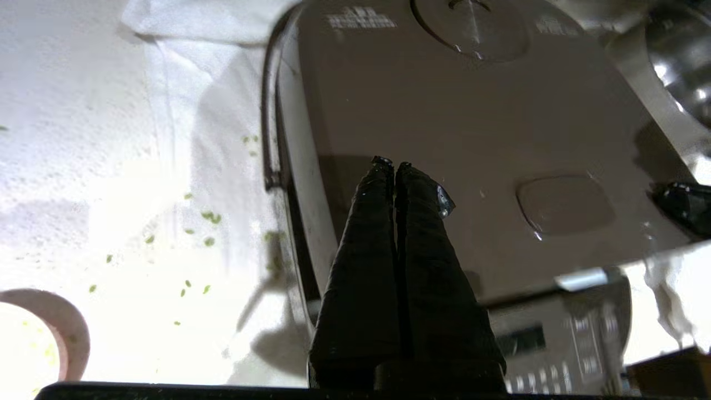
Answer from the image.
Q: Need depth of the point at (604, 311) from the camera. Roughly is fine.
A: 24 cm.
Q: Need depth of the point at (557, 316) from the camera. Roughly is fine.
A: 23 cm.
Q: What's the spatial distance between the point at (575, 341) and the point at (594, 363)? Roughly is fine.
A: 2 cm.
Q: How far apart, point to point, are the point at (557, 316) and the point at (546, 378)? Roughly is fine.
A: 4 cm.
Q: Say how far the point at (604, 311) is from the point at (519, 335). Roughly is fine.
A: 7 cm.
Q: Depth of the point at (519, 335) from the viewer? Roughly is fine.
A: 22 cm.
